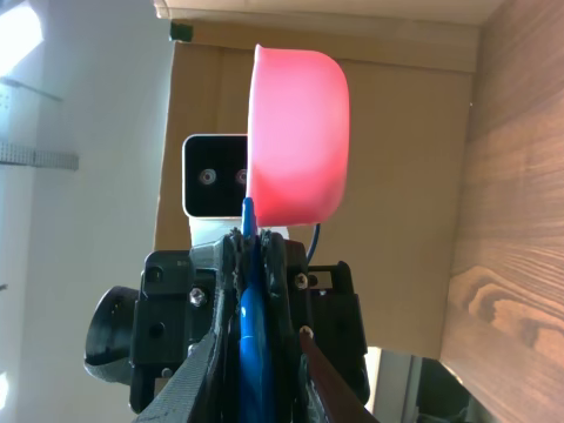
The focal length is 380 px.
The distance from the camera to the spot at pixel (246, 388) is 3.3 in.
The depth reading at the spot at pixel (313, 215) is 5.5 in.
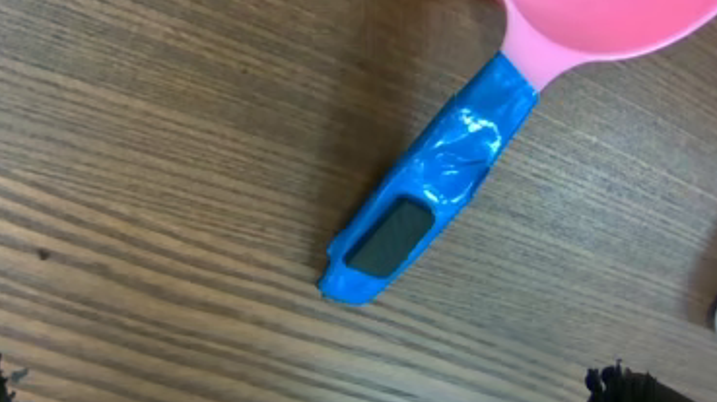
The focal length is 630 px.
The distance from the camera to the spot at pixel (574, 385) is 9.6 in.
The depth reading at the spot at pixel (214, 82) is 6.2 in.
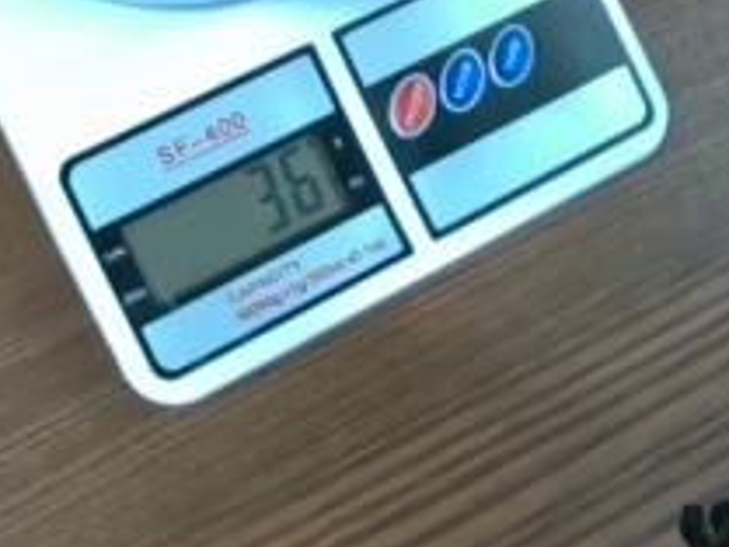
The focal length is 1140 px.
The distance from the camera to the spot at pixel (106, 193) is 9.9 in.
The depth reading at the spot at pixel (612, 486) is 11.8 in.
